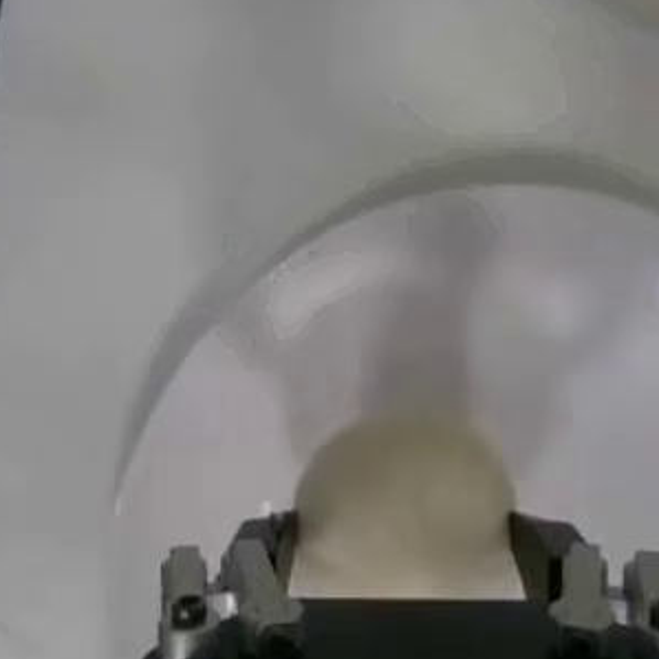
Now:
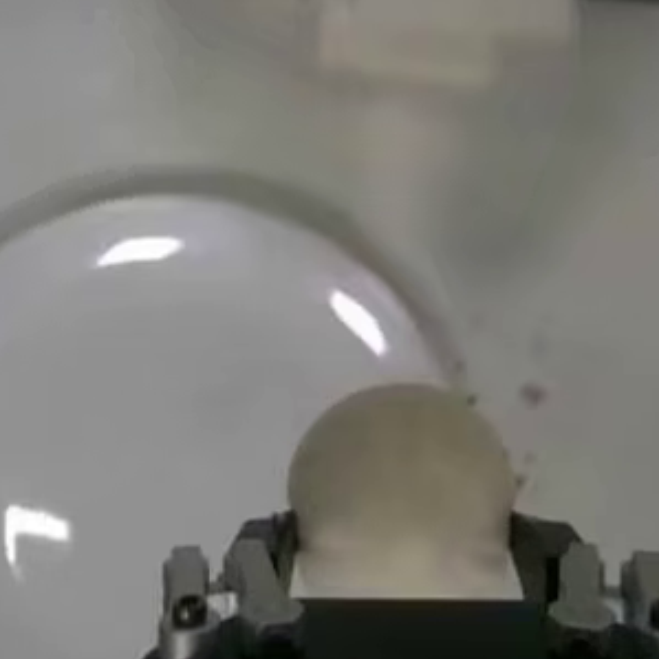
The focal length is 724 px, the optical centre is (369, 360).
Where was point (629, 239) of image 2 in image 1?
out of view
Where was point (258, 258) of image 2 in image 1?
[625, 268]
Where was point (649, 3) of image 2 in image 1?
out of view
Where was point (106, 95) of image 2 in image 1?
[410, 48]
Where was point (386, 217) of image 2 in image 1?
out of view
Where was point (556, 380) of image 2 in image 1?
out of view
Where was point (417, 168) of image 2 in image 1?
out of view
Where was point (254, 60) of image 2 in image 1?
out of view
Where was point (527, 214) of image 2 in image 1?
out of view
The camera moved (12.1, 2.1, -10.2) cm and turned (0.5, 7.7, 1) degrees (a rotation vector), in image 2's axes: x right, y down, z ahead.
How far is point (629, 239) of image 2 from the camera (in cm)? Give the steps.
Match in image 1: out of view, so can't triangulate
Depth by eye ~ 46.6 cm
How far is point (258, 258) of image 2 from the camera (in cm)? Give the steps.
Match in image 1: (625, 268)
Lens distortion: small
Corrected for the turn = (625, 268) rotated by (-0.5, -7.7, -1) degrees = (518, 274)
Shift in x = 518 - 258 = 260 px
Pixels from centre = 518 - 369 = 149 px
Depth = (focal length * move right - pixels from centre * move ahead) / shift = (724 * 12.1 - 149 * (-10.2)) / 260 = (8760.4 - (-1519.8)) / 260 = 10280.2 / 260 = 39.5 cm
